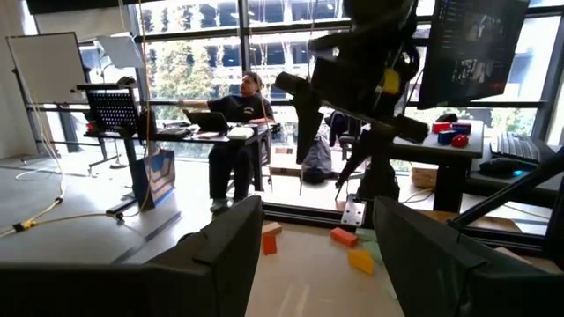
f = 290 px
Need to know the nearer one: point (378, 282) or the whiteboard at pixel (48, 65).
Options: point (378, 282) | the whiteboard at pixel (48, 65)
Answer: point (378, 282)
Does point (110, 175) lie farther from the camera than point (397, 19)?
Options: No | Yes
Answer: Yes
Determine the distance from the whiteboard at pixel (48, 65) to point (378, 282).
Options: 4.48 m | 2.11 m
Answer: 4.48 m
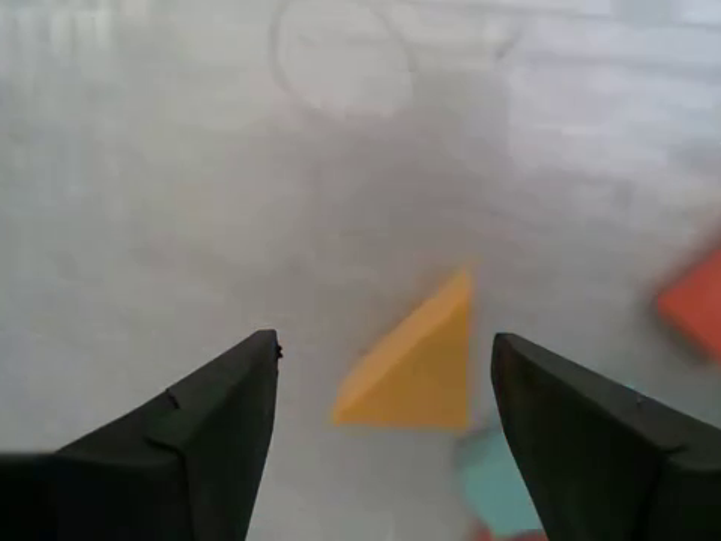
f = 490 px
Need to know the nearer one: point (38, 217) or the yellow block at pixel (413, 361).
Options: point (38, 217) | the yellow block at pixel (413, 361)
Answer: the yellow block at pixel (413, 361)
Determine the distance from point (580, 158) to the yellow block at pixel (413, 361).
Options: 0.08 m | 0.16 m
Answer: 0.08 m
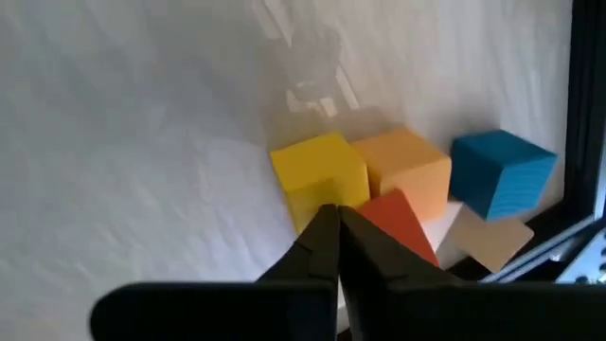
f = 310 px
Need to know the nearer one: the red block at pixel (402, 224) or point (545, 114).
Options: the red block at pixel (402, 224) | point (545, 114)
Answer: the red block at pixel (402, 224)
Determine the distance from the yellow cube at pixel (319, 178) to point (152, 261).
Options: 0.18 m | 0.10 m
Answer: 0.10 m
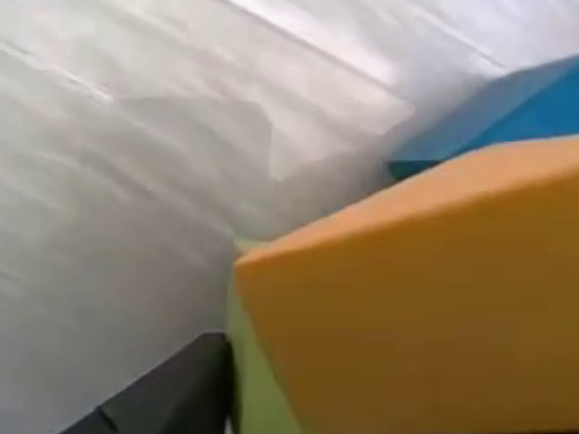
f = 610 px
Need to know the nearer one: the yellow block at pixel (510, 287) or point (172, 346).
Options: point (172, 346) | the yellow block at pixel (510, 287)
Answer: the yellow block at pixel (510, 287)
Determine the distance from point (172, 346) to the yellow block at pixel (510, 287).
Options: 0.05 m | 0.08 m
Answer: 0.08 m
